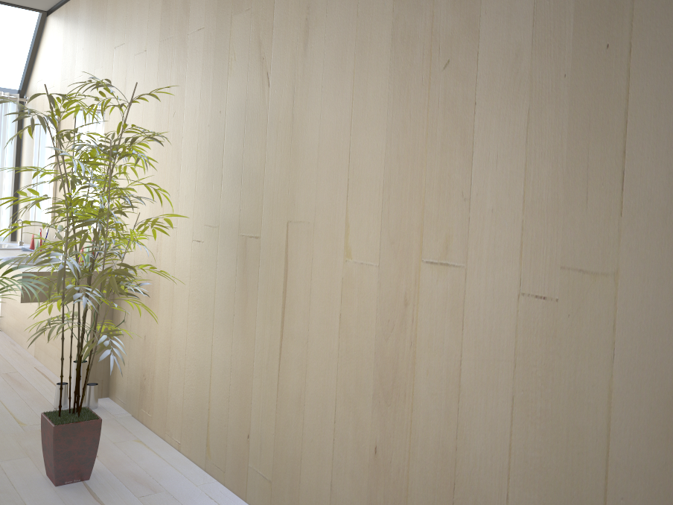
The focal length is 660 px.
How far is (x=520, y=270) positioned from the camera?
5.68ft

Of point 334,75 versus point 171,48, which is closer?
point 334,75

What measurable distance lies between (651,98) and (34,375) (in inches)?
166

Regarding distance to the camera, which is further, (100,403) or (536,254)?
(100,403)

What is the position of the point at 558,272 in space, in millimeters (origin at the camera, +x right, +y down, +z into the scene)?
(549, 50, 1643)

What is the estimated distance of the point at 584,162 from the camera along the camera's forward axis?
159cm

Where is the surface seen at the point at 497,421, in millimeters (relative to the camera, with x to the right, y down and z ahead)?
(428, 446, 1793)

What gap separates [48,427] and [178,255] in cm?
98

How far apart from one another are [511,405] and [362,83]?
1.15m

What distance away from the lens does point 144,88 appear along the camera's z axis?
3.74 m

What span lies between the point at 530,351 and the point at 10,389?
11.6ft

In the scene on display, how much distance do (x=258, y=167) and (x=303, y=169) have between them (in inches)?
12.8

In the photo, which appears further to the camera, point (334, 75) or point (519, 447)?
point (334, 75)

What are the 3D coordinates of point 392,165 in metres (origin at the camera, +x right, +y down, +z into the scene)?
(0.18, -0.28, 2.11)

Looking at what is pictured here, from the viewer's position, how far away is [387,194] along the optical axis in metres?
2.13

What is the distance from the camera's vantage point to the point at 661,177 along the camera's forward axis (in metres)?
1.44

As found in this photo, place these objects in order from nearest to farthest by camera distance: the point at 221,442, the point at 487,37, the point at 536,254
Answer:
the point at 536,254 → the point at 487,37 → the point at 221,442

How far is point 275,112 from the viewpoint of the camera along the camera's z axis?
8.70 feet

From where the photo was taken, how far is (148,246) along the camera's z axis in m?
3.65

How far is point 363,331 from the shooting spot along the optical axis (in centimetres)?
222

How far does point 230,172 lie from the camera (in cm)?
294

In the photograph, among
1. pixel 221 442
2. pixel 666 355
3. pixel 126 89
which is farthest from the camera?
pixel 126 89

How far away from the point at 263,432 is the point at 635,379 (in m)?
1.60
